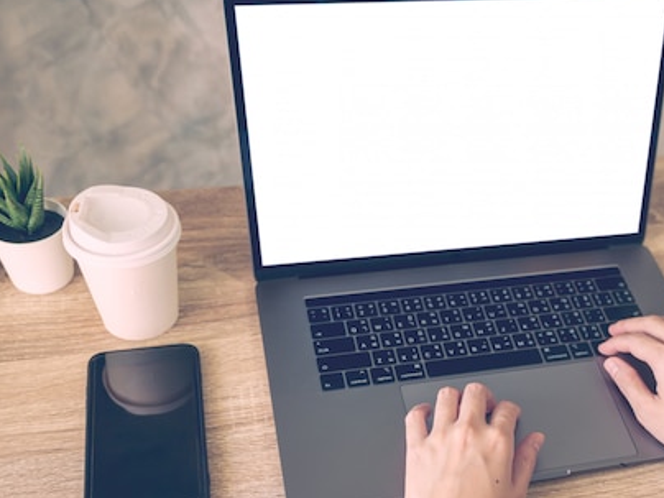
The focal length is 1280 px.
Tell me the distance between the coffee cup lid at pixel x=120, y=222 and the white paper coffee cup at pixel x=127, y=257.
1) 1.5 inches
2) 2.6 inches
1
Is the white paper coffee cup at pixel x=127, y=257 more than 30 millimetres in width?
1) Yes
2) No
1
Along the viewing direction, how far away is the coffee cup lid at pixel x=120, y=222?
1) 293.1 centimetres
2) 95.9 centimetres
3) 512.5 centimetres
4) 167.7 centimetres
2
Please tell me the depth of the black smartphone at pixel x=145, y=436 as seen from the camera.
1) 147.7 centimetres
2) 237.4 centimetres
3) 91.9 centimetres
3
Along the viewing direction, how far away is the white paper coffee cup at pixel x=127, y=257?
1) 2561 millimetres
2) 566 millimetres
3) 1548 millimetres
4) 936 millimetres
4
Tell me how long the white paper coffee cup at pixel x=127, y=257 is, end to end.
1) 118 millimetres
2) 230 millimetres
1
